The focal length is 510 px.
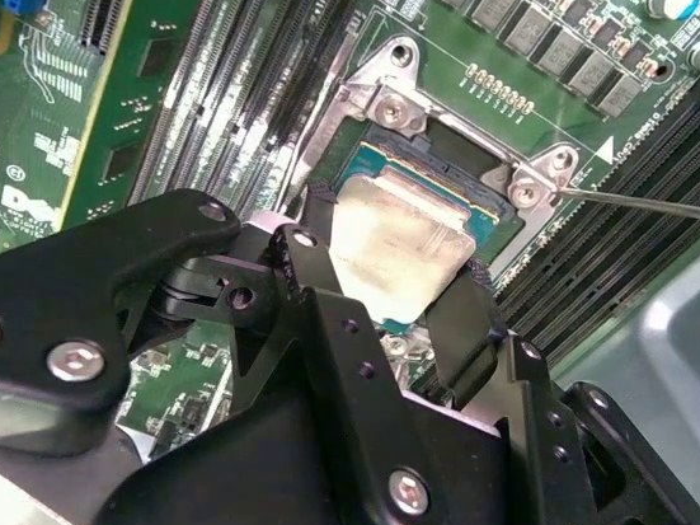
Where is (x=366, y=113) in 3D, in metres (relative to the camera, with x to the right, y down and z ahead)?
(0.005, -0.040, 0.138)

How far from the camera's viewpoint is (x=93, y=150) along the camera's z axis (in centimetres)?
11.7

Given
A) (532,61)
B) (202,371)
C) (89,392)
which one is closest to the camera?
(89,392)

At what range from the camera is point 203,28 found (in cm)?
12.8

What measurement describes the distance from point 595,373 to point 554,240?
5.7cm

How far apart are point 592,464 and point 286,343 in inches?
2.68

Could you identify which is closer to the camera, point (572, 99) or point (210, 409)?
point (572, 99)

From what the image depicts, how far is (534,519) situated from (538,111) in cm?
10.8

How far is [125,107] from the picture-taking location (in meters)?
0.12

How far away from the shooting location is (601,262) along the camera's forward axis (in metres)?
0.16

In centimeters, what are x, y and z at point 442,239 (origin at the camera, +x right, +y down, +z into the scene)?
(2.6, -0.6, 14.3)

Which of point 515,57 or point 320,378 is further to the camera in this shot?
point 515,57

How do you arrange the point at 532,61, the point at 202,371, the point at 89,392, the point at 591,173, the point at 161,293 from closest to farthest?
1. the point at 89,392
2. the point at 161,293
3. the point at 532,61
4. the point at 591,173
5. the point at 202,371

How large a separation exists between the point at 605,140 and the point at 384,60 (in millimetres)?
67

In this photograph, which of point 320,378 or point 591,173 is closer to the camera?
point 320,378

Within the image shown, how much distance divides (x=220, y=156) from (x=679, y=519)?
13.6 centimetres

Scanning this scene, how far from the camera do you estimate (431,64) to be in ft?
0.44

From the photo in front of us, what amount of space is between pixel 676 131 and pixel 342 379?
0.13 meters

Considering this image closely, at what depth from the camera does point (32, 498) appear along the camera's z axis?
0.174 feet

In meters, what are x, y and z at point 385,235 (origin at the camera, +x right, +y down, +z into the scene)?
(0.010, -0.008, 0.144)

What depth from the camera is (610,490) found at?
97mm

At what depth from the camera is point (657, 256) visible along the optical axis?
0.533 ft

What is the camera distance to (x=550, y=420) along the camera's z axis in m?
0.09
